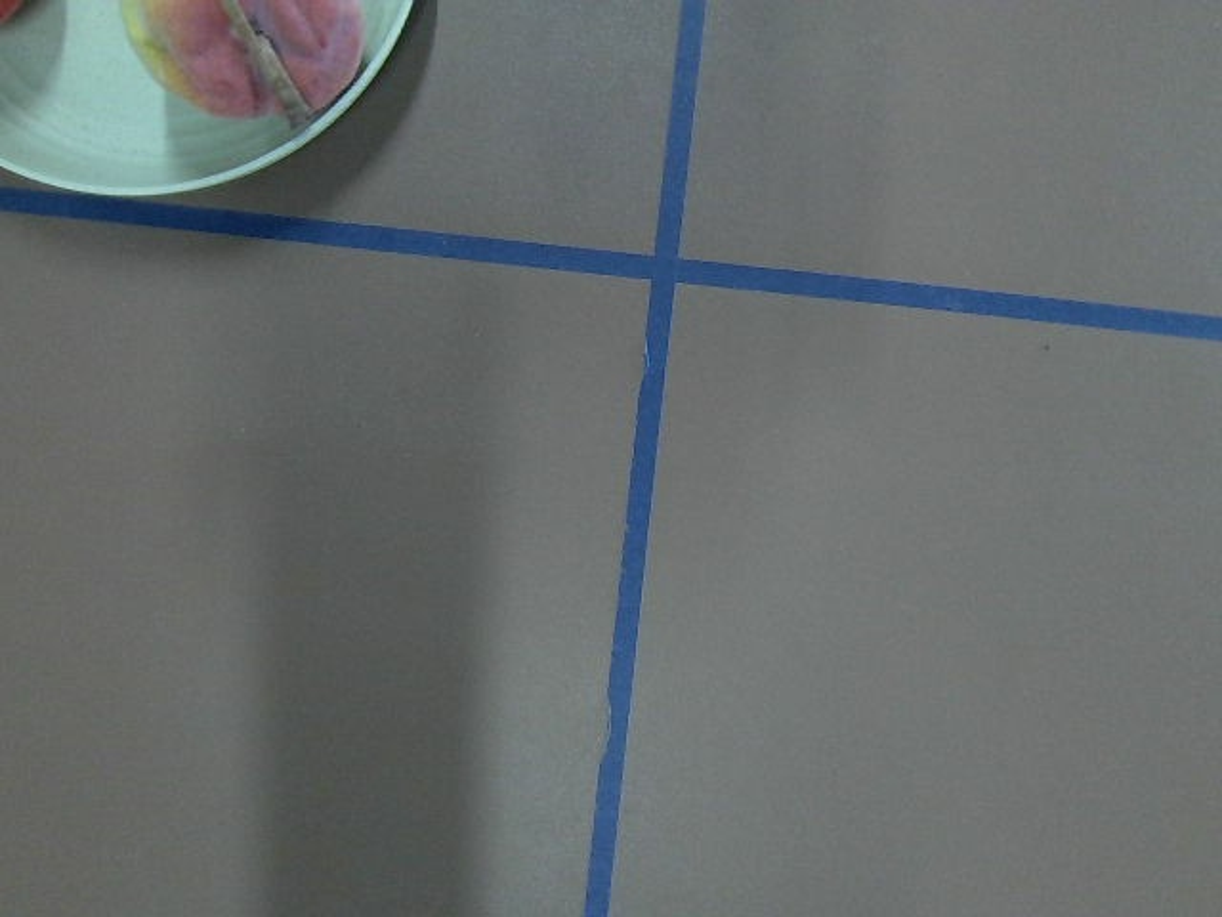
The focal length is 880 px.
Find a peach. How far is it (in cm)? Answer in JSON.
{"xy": [243, 58], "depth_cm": 31.2}
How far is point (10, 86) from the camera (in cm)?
35.2
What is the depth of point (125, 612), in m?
0.371
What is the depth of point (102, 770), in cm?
37.2
